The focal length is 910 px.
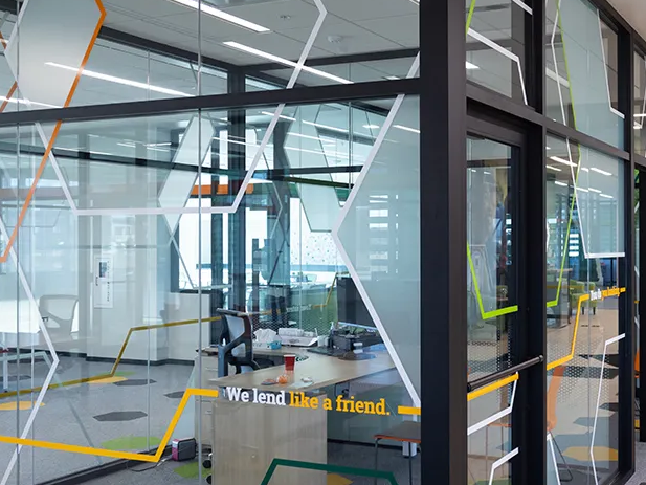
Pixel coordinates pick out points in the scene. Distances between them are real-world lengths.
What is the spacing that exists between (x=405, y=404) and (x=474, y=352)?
411 mm

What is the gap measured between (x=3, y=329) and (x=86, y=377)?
0.47 m

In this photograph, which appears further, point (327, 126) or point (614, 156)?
point (614, 156)

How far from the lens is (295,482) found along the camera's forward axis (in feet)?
10.8

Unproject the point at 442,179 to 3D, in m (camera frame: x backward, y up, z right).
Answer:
(-3.01, 0.21, 0.39)

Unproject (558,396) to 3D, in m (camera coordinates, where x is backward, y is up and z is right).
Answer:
(-4.27, -0.72, 1.10)

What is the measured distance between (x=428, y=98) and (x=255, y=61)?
0.67 m

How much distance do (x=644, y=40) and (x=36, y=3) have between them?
3.92 m

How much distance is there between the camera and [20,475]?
372 centimetres

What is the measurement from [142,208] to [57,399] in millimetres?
867

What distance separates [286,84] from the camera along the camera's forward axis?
324 centimetres

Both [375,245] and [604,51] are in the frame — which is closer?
[375,245]

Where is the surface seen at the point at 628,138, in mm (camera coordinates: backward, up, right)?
(-5401, 608, 1794)

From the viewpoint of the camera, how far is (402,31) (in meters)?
3.09

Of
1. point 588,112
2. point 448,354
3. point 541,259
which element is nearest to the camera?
point 448,354

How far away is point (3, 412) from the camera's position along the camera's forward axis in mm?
3738

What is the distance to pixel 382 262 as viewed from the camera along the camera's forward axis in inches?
123

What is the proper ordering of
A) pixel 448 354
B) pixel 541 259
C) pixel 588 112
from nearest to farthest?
pixel 448 354, pixel 541 259, pixel 588 112

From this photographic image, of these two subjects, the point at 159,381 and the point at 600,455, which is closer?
the point at 159,381

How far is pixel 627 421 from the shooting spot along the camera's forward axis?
542cm

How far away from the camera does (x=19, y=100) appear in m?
3.74

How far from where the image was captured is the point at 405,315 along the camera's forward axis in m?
3.10

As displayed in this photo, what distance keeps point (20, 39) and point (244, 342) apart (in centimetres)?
161
